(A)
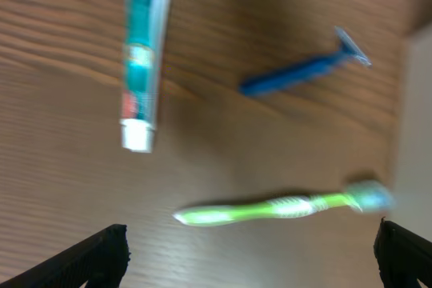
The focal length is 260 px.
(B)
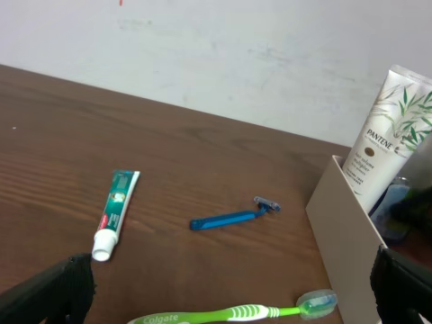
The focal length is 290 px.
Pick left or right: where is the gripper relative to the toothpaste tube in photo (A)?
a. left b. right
b
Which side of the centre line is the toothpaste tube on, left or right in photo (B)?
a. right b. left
b
